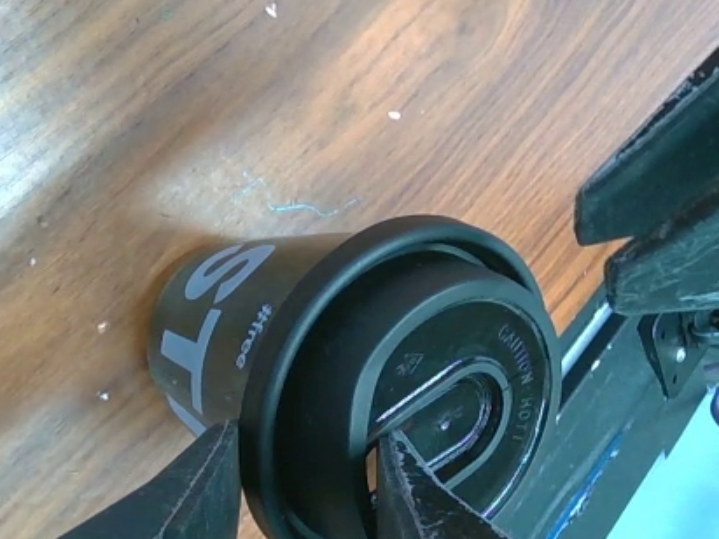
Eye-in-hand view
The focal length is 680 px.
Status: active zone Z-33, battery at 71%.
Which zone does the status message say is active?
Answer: The active zone is Z-33.
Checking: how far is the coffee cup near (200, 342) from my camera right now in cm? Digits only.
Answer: 17.8
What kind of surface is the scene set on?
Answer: It is a brown surface with a visible wood grain.
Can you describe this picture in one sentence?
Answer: A dark paper cup with a black plastic lid lies on its side on a wooden surface, with black gripper fingers at the lid and other dark equipment on the right.
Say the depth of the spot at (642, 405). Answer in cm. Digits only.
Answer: 43.3
